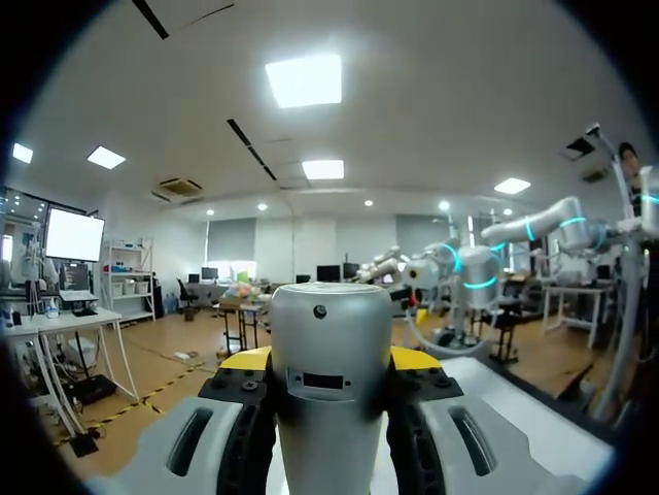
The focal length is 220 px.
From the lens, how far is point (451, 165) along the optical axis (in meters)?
2.86

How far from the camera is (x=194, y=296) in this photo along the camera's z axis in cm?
427.3

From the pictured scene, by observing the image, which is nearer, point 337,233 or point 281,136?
point 281,136

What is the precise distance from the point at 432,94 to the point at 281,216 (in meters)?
4.14

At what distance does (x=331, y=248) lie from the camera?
4829 mm

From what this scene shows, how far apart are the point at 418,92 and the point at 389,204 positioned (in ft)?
10.45

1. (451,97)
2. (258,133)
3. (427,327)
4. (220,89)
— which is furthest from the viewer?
(427,327)

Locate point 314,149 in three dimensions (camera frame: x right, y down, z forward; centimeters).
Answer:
(-26.1, -138.2, 261.5)

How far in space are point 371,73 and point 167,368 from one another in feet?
11.39

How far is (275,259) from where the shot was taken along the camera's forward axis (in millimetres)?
4822

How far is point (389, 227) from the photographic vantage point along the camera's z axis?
15.991 feet

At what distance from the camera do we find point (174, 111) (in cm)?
139.2

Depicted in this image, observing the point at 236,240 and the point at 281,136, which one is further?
the point at 236,240

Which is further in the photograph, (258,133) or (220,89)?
(258,133)

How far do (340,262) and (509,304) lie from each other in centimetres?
352.9

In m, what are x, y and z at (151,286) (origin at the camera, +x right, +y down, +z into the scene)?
(-3.743, 0.643, 3.279)

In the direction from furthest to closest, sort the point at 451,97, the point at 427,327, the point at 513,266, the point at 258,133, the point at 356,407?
the point at 513,266 → the point at 427,327 → the point at 258,133 → the point at 451,97 → the point at 356,407

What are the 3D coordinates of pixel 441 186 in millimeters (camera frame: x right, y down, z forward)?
(2037, -1310, 3676)

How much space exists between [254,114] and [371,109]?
1.19 meters

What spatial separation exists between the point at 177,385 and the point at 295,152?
304.1 cm

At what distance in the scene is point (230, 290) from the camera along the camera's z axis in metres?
2.02

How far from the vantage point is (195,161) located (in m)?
2.45

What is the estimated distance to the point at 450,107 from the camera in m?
1.63
